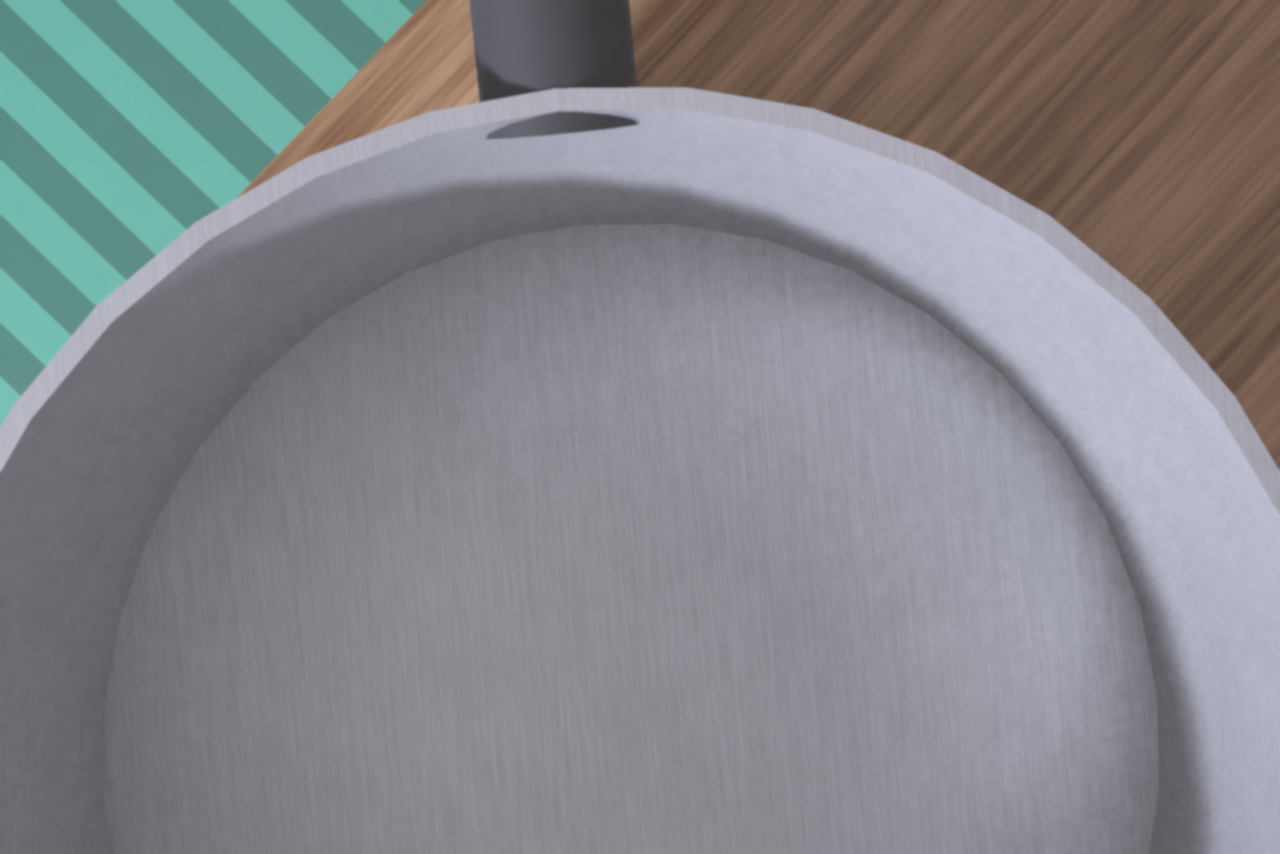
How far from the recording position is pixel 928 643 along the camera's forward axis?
17.46 inches

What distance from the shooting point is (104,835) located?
1.438 ft

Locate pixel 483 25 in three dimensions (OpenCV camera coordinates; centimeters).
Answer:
(-2.1, -5.5, 33.9)

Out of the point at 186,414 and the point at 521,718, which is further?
the point at 521,718

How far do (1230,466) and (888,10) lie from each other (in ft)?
0.458

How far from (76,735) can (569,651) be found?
8.7 cm

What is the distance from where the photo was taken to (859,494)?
0.444m

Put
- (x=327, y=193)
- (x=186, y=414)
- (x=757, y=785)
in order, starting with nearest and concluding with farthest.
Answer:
(x=327, y=193) < (x=186, y=414) < (x=757, y=785)

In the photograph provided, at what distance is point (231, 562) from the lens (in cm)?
44.4

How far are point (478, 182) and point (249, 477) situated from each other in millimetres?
91

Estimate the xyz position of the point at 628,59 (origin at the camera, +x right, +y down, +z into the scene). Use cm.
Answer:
(-0.2, -5.0, 34.2)

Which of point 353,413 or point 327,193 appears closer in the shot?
point 327,193

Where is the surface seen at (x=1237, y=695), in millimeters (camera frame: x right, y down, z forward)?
(93, 42, 386)

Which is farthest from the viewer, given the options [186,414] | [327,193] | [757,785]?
[757,785]

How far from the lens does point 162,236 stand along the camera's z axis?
139.6 centimetres

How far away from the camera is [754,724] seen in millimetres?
443

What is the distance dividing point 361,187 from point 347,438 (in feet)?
0.325

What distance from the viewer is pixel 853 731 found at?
44.3 cm

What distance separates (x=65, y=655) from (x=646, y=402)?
0.110 m

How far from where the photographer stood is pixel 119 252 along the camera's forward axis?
4.580 feet

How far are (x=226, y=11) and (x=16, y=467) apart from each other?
1.097m

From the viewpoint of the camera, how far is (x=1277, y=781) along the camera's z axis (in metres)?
0.367

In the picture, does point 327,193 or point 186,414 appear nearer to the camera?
point 327,193
